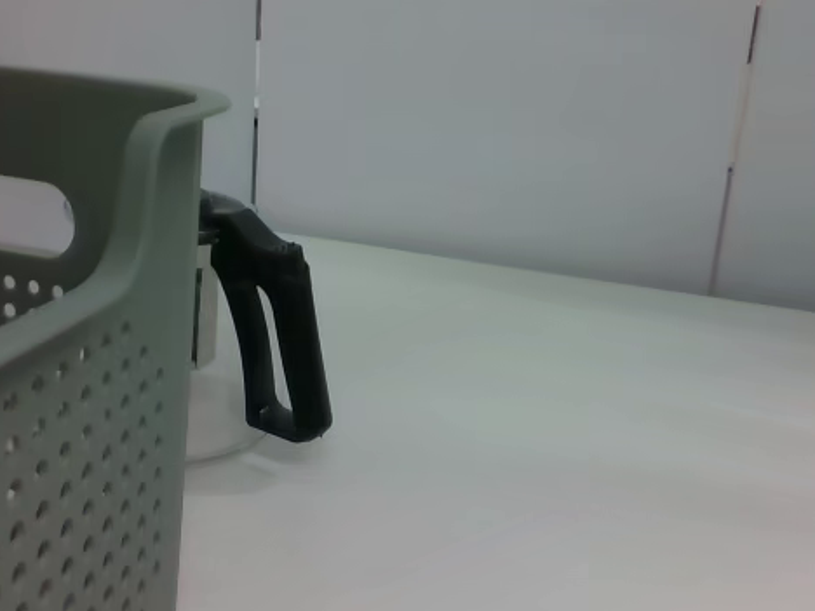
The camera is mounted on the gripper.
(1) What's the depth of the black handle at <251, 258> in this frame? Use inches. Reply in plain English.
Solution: Relative to the camera, the black handle at <251, 258> sits at a depth of 18.6 in.
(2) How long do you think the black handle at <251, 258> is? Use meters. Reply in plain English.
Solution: At its longest, the black handle at <251, 258> measures roughly 0.111 m.
